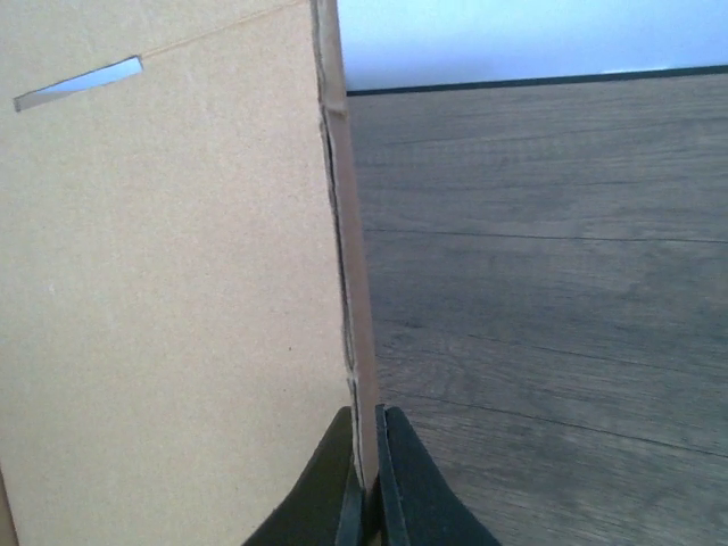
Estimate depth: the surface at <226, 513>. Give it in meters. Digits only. 0.147
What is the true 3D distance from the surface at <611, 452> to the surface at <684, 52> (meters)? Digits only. 0.347
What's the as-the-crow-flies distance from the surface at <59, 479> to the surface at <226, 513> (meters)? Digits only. 0.079
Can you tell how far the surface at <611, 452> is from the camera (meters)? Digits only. 0.209
